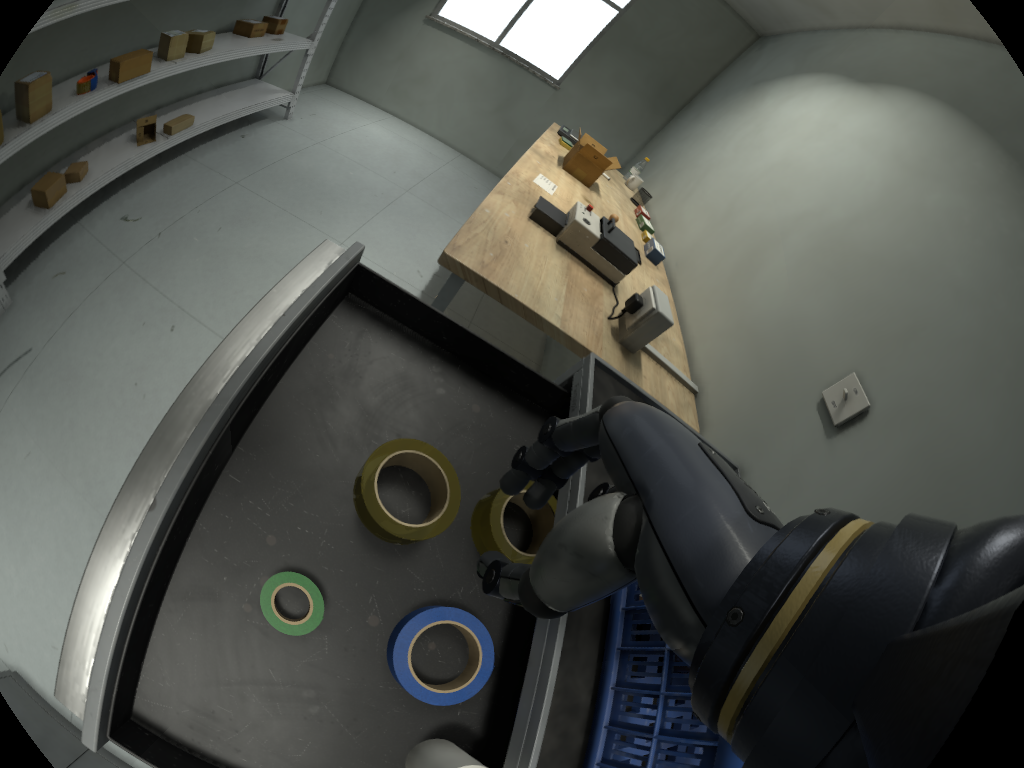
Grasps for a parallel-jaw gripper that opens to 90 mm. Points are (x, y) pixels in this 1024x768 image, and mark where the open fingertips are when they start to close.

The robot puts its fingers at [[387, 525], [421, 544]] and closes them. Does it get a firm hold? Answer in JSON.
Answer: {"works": false, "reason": "finger_hits_object"}

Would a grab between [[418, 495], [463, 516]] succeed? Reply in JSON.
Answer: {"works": true}

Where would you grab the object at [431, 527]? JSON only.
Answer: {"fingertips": [[369, 446], [389, 475]]}

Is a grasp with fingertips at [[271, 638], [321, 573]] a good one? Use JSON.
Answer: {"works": true}

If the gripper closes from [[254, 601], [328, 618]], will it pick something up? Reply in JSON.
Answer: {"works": true}

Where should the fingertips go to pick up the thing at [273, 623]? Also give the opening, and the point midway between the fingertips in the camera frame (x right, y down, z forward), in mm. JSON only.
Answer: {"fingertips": [[251, 596], [332, 606]], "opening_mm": 81, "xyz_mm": [-207, 206, 252]}

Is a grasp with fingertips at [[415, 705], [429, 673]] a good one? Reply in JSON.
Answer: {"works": true}

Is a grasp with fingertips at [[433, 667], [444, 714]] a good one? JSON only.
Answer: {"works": true}

